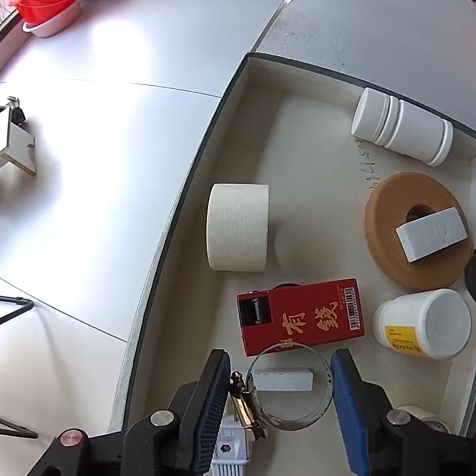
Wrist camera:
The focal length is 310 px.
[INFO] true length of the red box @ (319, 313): 0.065 metres
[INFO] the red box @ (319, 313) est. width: 0.031 metres
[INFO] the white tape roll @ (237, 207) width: 0.028 metres
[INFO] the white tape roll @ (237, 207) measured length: 0.043 metres
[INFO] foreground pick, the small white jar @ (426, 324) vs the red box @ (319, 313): The small white jar
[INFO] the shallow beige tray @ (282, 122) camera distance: 0.201 metres
